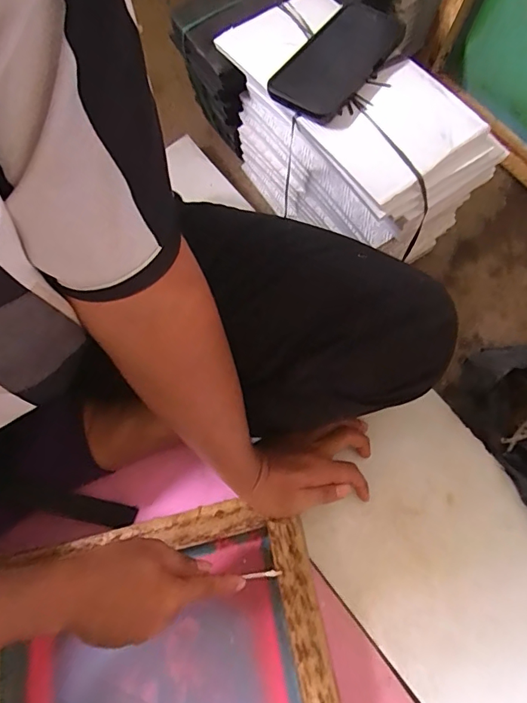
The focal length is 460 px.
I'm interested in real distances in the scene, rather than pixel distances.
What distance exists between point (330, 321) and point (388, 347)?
0.182ft

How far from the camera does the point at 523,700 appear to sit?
0.48 meters

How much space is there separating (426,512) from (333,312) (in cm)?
28.9

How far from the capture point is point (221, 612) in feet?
1.73

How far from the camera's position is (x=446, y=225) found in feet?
1.85

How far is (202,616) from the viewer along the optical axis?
20.78 inches

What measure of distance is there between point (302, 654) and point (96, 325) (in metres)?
0.39

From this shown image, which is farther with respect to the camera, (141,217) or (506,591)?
(506,591)

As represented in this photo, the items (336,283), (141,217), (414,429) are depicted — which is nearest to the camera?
(141,217)

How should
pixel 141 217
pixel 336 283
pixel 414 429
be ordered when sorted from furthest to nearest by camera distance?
pixel 414 429
pixel 336 283
pixel 141 217

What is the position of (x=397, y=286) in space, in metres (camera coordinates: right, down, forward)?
(0.128, -0.064, 0.415)

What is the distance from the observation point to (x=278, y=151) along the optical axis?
22.05 inches

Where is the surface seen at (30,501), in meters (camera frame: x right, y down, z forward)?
(-0.247, 0.156, 0.550)

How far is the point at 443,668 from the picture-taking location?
1.642 feet

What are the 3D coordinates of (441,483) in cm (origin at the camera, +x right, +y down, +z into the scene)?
(21.2, 15.3, 53.9)

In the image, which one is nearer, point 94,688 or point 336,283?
point 336,283

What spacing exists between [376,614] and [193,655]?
0.20 metres

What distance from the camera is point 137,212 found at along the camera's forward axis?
0.27 m

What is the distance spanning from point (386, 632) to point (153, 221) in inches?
19.19

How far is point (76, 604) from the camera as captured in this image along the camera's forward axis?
417 mm

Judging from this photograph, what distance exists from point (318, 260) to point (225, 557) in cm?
35.5

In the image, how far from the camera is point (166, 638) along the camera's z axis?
20.87 inches

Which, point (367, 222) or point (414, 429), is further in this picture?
point (414, 429)
